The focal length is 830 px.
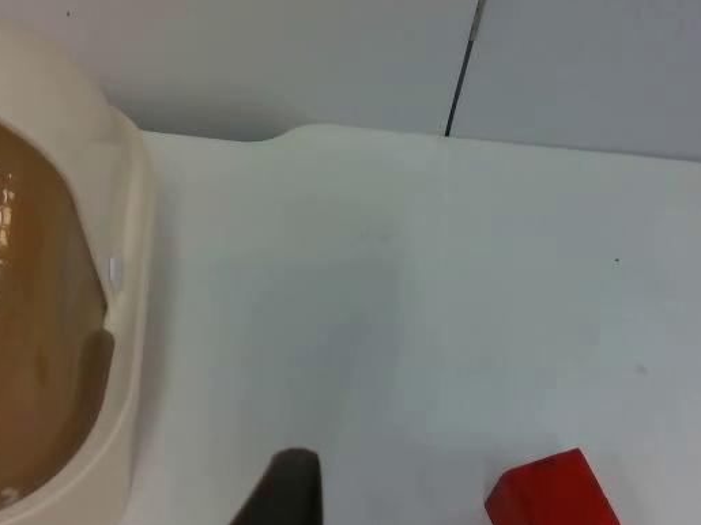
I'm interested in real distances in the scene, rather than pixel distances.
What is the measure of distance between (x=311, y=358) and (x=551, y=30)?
0.957 ft

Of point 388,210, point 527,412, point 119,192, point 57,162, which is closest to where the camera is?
point 57,162

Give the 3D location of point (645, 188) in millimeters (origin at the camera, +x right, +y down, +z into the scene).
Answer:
(242, -61, 682)

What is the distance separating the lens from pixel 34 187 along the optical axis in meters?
0.336

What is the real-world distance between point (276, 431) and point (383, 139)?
0.279m

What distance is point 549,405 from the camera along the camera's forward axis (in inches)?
21.64

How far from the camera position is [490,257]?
0.623 meters

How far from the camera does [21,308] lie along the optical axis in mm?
339

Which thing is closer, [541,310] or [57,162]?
[57,162]

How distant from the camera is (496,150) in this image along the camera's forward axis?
27.33 inches

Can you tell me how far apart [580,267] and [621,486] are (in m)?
0.173

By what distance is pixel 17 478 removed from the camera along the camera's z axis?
13.61 inches

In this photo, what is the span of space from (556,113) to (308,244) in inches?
9.04

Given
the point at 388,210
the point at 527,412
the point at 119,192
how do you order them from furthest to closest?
the point at 388,210, the point at 527,412, the point at 119,192

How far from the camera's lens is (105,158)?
394mm

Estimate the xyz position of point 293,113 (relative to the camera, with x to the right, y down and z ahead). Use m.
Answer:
(-0.047, -0.123, 0.685)

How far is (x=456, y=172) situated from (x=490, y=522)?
0.291 m

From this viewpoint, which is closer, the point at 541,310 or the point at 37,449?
the point at 37,449

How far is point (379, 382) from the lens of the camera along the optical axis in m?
0.549

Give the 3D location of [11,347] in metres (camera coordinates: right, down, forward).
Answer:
(-0.137, 0.034, 0.338)

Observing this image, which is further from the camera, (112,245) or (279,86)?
(279,86)

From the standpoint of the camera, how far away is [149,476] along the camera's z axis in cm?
49.8

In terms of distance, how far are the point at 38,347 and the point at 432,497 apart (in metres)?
0.261
